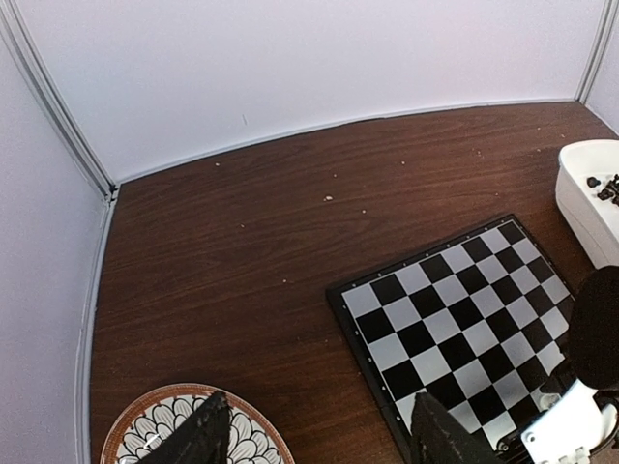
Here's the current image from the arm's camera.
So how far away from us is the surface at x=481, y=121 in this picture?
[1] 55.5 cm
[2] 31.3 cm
1
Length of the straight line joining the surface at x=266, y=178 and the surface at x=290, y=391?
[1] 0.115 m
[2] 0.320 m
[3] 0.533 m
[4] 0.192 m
2
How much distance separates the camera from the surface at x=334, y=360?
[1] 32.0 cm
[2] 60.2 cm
1
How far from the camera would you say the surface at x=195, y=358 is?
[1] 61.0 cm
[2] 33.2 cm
2
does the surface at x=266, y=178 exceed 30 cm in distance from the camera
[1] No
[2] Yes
2
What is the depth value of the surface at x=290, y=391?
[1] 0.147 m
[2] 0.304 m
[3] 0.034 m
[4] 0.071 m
2
